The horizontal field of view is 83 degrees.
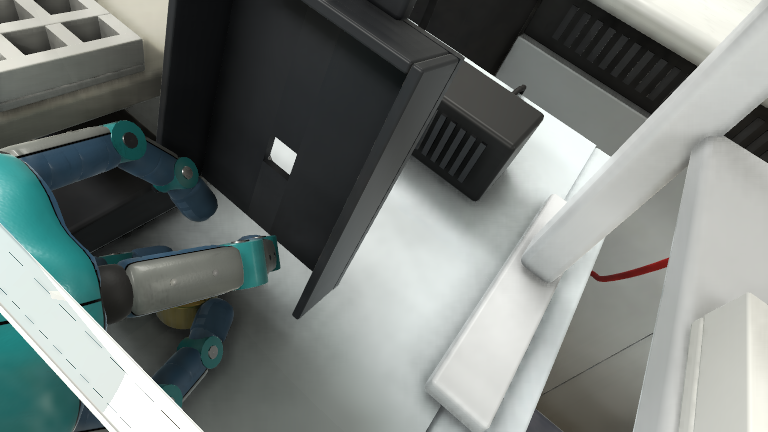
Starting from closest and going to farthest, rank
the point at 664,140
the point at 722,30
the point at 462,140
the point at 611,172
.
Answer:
the point at 664,140, the point at 611,172, the point at 462,140, the point at 722,30

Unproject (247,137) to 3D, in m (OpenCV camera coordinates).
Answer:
(-0.063, -0.036, 0.201)

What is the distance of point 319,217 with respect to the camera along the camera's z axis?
198mm

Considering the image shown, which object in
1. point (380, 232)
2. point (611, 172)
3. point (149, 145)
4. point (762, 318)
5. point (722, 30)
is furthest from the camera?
point (722, 30)

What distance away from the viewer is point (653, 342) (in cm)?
11.2

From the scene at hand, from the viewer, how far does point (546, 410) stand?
45.43 inches

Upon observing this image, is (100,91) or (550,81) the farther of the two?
(550,81)

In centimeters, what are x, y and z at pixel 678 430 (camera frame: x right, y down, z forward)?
(5.8, 4.2, 8.5)

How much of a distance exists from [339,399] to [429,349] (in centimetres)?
5.9

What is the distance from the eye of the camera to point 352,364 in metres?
0.224

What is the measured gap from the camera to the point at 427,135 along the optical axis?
32.8 cm

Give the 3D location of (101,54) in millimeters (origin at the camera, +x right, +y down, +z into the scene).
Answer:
(-112, -64, 171)

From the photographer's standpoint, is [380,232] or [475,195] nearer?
[380,232]

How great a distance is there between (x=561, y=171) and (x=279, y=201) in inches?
11.69

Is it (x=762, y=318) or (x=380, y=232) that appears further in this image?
(x=380, y=232)

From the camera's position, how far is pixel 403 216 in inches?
11.93

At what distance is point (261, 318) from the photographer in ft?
0.734

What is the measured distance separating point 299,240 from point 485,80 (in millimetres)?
214

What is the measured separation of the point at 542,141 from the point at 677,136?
23.4cm

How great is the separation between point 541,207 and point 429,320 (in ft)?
0.510

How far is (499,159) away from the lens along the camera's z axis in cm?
30.3

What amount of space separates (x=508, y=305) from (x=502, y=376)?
47mm

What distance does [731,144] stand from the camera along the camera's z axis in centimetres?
19.2
